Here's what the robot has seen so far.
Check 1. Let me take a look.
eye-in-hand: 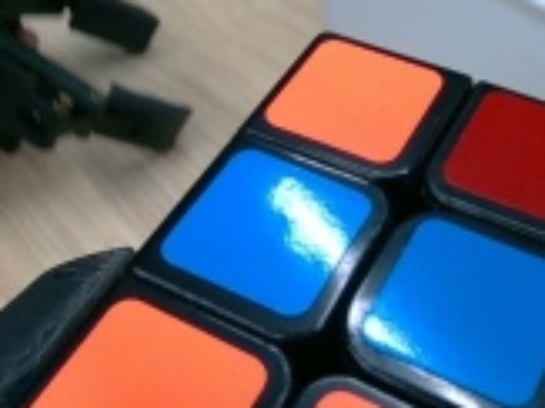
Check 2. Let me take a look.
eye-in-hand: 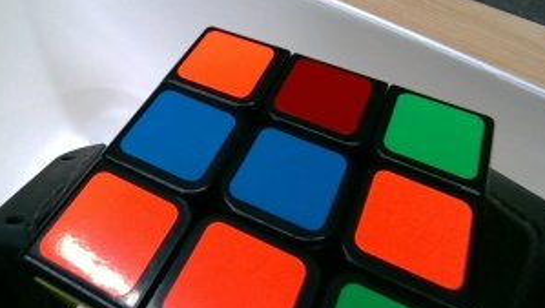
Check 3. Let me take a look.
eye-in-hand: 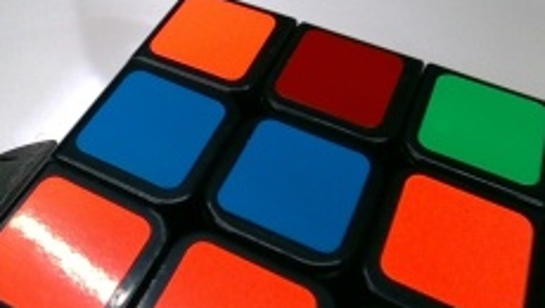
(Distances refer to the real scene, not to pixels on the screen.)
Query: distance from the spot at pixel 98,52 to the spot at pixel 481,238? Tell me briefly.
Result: Roughly 246 mm.
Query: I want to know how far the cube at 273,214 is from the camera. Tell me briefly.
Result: Approximately 69 mm.
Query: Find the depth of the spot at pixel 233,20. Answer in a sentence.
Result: The depth is 87 mm.
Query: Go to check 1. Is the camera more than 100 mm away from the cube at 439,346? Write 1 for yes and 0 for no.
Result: 0
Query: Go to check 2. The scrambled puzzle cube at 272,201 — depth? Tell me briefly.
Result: Around 68 mm.
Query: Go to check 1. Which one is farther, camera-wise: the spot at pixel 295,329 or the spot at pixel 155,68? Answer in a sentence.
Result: The farther one is the spot at pixel 155,68.
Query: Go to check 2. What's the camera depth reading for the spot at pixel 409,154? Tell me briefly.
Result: Roughly 76 mm from the viewpoint.
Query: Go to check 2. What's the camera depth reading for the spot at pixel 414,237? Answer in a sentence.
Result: The spot at pixel 414,237 sits about 67 mm away.
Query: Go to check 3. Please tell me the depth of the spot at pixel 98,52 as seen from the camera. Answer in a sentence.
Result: I'd estimate 273 mm.
